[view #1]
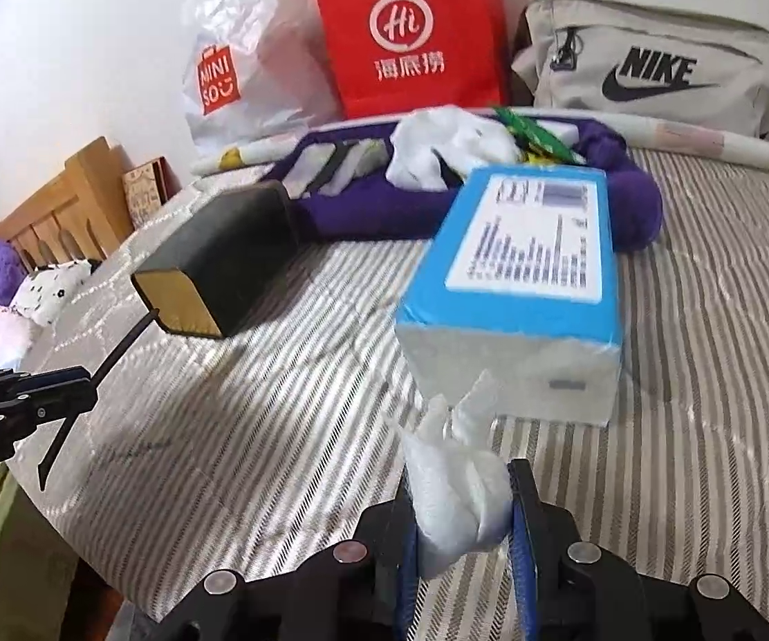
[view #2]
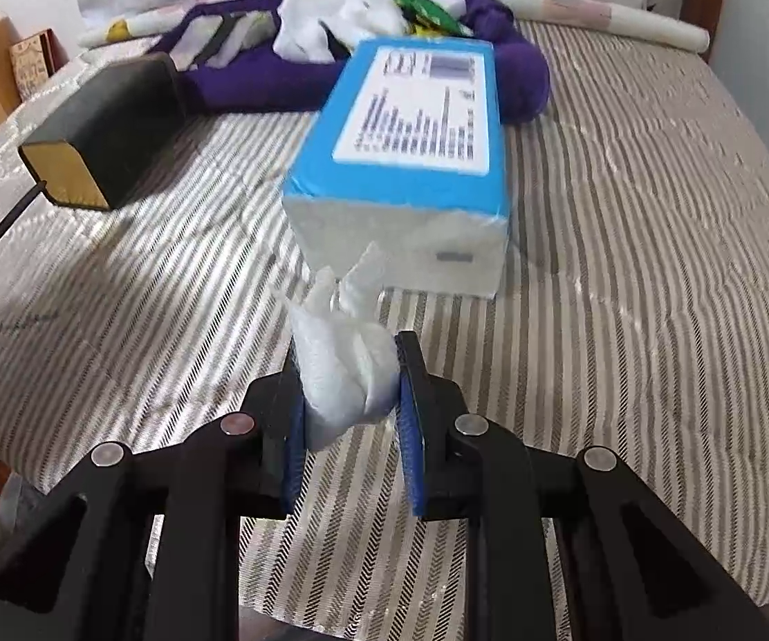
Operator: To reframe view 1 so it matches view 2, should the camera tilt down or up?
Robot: down
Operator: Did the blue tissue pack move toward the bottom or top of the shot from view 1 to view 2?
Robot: top
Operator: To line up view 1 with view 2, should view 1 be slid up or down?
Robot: up
